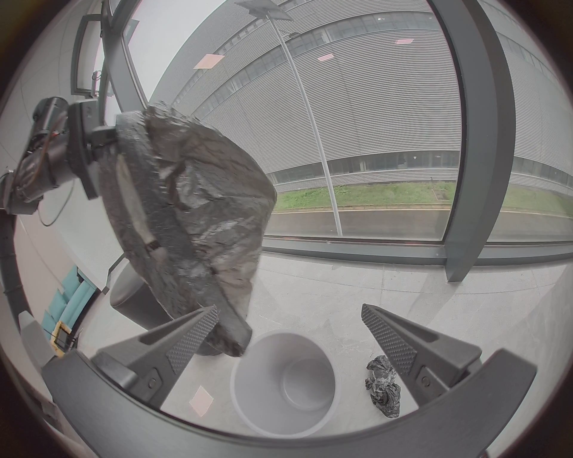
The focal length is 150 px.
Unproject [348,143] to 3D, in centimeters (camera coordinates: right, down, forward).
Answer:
(19.9, -27.3, 43.3)

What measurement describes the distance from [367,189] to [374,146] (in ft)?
0.507

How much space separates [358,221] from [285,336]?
1.676 ft

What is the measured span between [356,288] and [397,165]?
0.454 m

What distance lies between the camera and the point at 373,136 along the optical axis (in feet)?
1.254

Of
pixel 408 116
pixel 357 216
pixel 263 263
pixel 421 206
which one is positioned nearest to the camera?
pixel 408 116

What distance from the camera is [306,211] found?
697 mm

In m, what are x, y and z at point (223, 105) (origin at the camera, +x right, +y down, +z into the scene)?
(-0.252, -0.502, 0.494)

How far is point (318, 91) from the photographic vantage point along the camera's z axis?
35.7cm

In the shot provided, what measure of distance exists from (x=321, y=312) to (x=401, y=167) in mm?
568

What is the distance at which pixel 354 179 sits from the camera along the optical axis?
505 millimetres

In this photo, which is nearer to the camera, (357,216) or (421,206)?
(421,206)

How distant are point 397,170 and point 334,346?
60.2 cm

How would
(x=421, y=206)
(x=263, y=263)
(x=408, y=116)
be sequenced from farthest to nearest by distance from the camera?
(x=263, y=263) > (x=421, y=206) > (x=408, y=116)

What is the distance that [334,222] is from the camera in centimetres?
66.7

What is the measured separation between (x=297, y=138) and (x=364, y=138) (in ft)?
0.739

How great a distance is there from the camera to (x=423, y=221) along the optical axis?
0.466 metres

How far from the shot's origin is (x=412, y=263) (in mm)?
489

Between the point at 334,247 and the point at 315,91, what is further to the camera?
the point at 334,247

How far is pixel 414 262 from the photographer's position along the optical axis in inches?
19.08

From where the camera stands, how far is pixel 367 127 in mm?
374

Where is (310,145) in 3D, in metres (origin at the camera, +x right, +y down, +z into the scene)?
(0.084, -0.288, 0.494)

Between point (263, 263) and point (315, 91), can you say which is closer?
point (315, 91)
